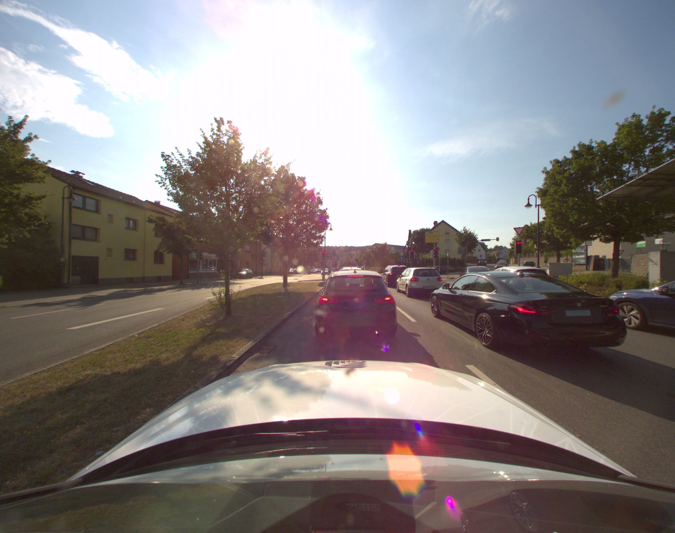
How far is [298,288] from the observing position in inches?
680

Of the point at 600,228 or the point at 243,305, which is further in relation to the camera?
the point at 600,228

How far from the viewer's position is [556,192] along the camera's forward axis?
43.1 feet

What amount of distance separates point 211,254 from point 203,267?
26.2 ft

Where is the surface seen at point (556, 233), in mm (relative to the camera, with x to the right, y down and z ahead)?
(11817, -1731, 13944)

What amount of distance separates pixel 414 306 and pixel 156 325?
26.5 ft

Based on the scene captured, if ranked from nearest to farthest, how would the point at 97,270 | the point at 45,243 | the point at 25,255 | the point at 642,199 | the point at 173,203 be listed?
the point at 173,203
the point at 642,199
the point at 25,255
the point at 45,243
the point at 97,270

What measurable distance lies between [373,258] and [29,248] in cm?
6664

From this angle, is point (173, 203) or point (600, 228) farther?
point (600, 228)

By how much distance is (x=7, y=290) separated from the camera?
1466 centimetres

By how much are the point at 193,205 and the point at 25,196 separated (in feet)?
40.4

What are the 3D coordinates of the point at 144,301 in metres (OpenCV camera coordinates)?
(-9.39, 1.70, 11.98)

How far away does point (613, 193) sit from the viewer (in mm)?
9856

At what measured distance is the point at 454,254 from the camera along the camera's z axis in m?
67.4

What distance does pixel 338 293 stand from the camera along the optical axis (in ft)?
16.2

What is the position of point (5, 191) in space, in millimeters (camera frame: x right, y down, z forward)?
(-15469, -3346, 11610)

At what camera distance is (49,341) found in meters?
5.35

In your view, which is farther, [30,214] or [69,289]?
[69,289]

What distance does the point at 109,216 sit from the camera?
68.1 feet

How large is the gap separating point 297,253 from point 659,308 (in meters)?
62.3

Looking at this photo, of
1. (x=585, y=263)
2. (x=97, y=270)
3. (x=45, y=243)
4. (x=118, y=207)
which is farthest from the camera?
(x=585, y=263)

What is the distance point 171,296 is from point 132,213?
574 inches

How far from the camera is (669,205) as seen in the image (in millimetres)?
11438
